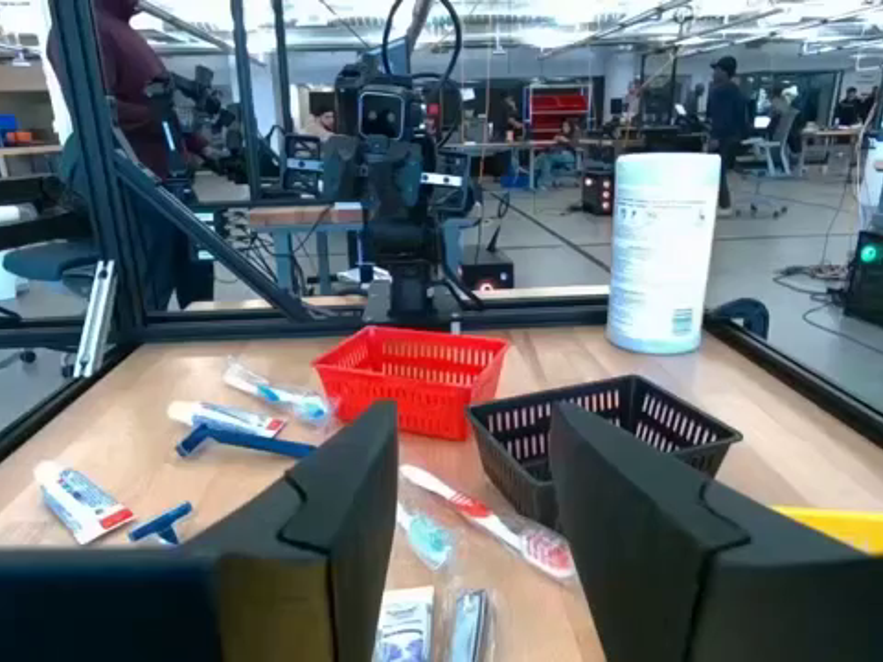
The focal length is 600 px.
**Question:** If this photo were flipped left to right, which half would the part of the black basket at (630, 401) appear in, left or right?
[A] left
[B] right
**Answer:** [A]

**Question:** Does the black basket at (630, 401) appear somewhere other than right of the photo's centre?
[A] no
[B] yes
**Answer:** [A]

